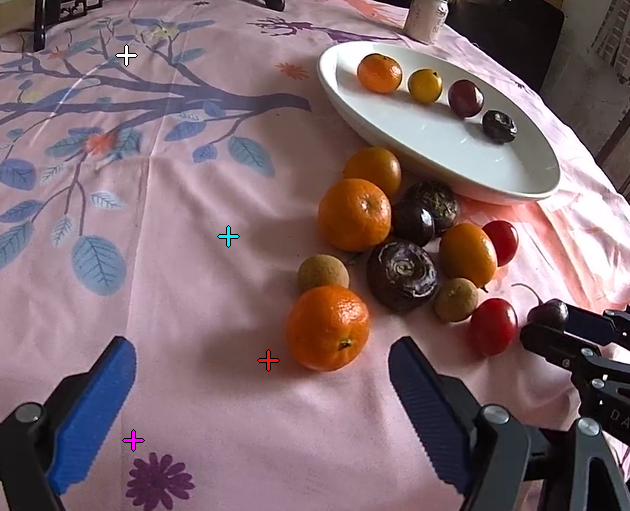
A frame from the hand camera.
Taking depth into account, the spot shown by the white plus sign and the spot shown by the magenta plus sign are 369 mm apart.
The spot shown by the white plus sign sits 307 mm from the camera.
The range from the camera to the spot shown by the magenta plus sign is 120 mm.
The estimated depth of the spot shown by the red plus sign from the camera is 159 mm.
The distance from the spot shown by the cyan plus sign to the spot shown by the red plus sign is 73 mm.
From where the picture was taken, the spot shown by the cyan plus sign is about 195 mm away.
